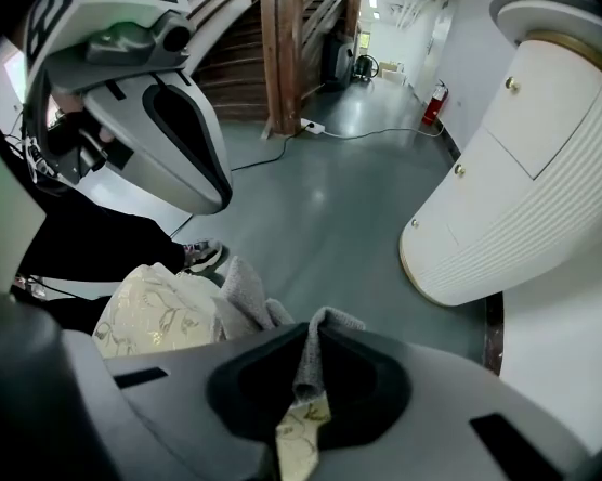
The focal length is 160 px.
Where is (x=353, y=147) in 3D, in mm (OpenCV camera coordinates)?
(330, -595, 933)

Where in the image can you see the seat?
(158,309)

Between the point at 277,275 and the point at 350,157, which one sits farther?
the point at 350,157

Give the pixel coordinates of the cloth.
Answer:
(308, 362)

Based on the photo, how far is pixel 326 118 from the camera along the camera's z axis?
3.805 feet

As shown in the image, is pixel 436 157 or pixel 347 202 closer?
pixel 347 202

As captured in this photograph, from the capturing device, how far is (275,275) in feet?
1.804

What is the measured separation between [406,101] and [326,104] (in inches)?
59.12

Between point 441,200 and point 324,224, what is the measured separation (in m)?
0.415

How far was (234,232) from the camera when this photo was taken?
0.636 metres

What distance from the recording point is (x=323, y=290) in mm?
523

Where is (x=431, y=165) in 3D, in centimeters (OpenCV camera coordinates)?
(90.1, -53.1, 88.6)

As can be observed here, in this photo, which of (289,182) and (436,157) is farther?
(436,157)

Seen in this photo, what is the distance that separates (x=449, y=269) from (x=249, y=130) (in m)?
1.398

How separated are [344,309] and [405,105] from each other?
2617 millimetres

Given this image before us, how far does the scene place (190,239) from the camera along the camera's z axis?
0.624 metres

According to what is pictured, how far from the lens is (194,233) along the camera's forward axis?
25.16 inches

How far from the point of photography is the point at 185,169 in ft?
0.257

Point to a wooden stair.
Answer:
(287,38)

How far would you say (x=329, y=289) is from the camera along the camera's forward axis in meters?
0.523
